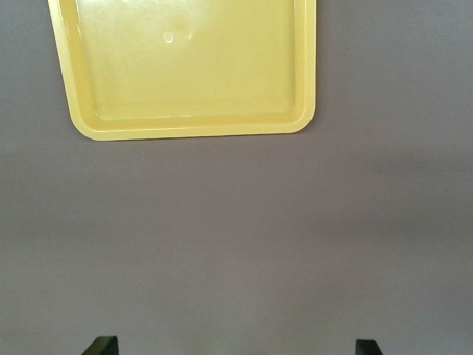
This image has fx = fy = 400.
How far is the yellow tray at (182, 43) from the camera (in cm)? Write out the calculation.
True size: about 33.6 cm
Edges: (56, 44), (315, 44)
Size in pixels = 315 - 56 = 259 px
Depth = focal length * true size / size in pixels = 400 * 33.6 / 259 = 51.9 cm
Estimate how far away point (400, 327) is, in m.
0.707
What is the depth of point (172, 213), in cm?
62.6
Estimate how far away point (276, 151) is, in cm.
59.7
